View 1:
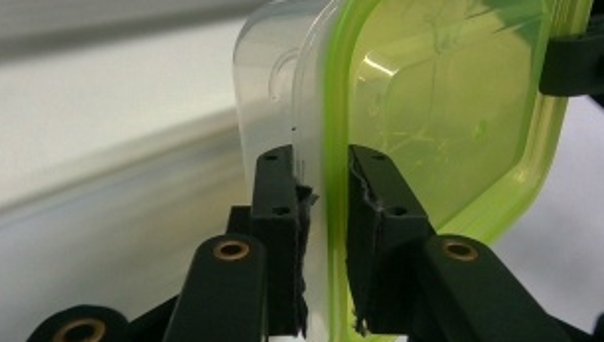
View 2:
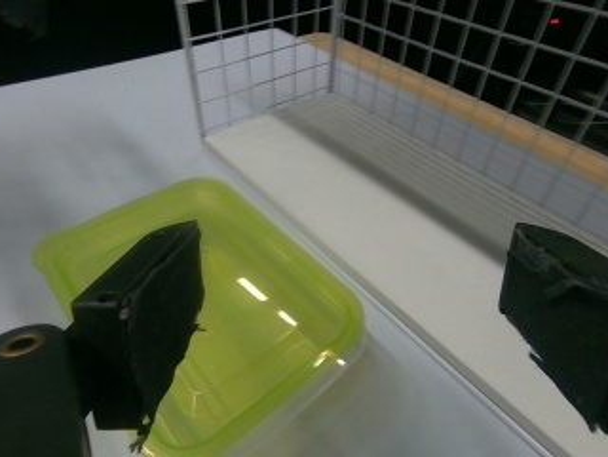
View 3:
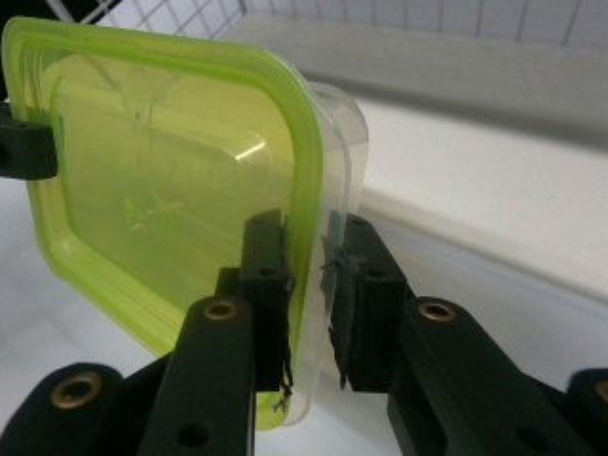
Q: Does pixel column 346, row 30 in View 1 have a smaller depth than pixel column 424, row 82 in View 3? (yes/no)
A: yes
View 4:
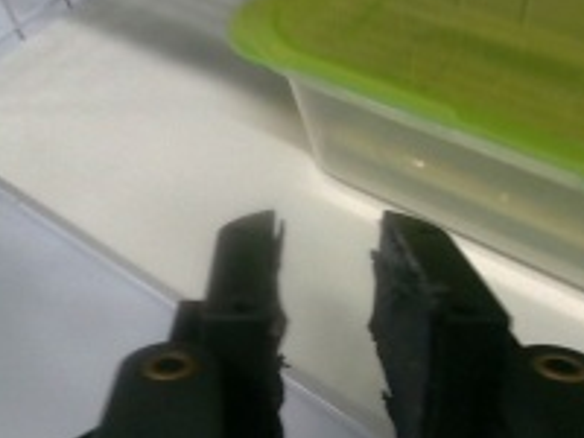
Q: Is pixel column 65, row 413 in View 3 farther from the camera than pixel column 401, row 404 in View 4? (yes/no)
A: no
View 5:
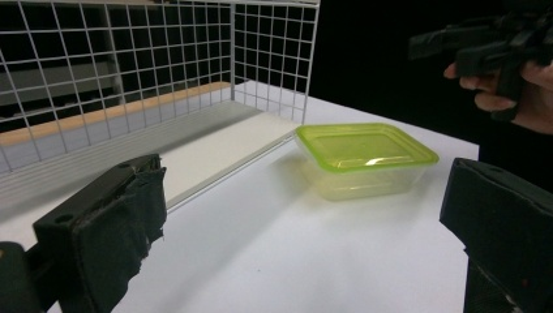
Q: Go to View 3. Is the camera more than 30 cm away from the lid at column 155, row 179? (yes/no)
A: no
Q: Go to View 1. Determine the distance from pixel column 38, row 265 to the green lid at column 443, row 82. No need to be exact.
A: 18 cm
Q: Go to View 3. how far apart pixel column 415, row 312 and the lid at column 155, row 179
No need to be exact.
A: 12 cm
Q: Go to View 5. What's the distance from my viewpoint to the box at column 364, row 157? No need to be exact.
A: 32 cm
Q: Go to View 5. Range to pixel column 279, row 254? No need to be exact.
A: 25 cm
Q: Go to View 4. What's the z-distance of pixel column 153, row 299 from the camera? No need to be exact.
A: 18 cm
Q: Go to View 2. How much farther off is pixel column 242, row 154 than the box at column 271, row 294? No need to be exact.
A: 9 cm
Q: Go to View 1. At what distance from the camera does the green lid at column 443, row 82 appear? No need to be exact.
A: 17 cm
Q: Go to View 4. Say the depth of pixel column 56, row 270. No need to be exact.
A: 19 cm
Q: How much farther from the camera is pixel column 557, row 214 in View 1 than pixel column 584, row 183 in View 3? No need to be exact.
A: 11 cm
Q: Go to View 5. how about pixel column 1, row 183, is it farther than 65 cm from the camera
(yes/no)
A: no
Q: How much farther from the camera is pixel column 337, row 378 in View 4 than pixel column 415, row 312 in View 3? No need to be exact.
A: 8 cm
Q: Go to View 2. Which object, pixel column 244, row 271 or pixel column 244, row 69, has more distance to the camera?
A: pixel column 244, row 69
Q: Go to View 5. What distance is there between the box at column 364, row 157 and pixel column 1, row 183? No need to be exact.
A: 37 cm
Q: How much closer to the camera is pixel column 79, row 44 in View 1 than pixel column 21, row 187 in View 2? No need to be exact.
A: 10 cm
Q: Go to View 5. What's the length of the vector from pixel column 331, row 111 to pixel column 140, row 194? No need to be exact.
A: 53 cm
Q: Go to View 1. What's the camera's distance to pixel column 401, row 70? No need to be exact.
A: 15 cm
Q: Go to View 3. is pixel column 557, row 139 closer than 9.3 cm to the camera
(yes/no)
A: no
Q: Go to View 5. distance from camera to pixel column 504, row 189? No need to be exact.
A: 7 cm
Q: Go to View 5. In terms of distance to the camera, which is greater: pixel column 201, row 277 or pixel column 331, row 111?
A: pixel column 331, row 111
